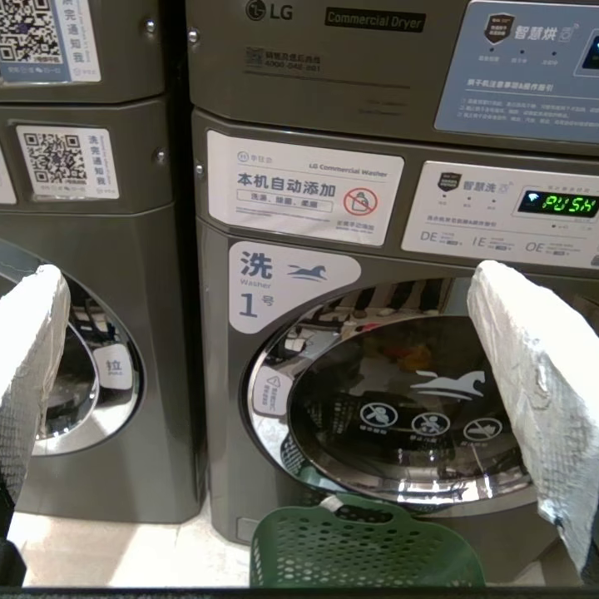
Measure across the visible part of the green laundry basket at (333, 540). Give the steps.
True size: about 35.6 cm
Edge pixels: (252, 541), (463, 539)
Apparent size = sqrt((463 - 252)^2 + (541 - 539)^2) = 211 px
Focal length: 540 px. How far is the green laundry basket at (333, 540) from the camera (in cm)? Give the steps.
Depth = focal length * true size / apparent size = 540 * 35.6 / 211 = 91.1 cm
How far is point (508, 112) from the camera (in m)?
0.454
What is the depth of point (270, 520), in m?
0.941
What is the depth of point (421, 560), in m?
0.925
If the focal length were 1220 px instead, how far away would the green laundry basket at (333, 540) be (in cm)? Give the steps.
Depth = focal length * true size / apparent size = 1220 * 35.6 / 211 = 205.8 cm
